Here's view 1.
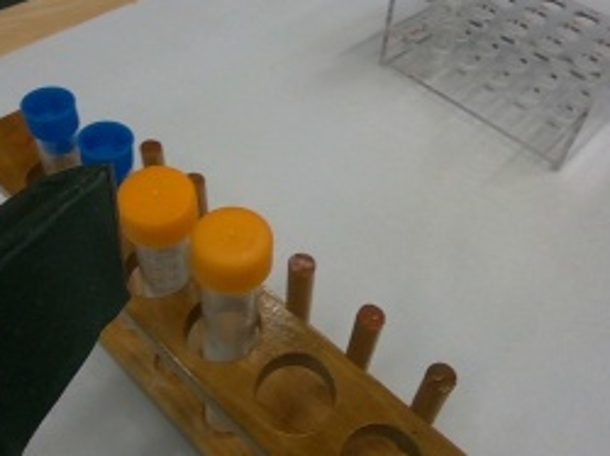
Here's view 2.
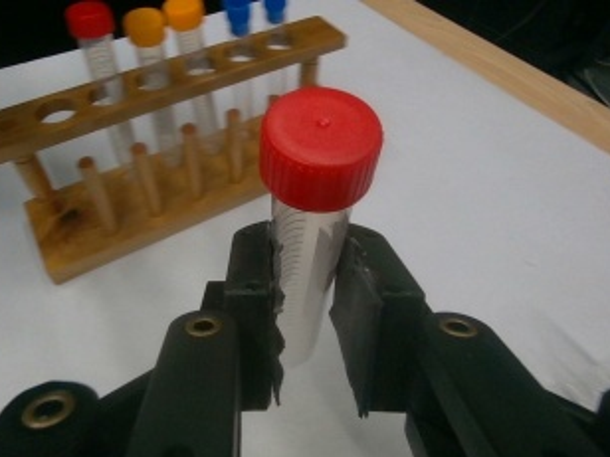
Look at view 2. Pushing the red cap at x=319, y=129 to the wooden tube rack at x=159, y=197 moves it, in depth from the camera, farther
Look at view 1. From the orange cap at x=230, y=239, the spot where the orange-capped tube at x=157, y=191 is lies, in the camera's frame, 2.2 cm left, 1.2 cm up and 1.1 cm forward.
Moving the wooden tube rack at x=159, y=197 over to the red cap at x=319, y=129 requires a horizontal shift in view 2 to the right.
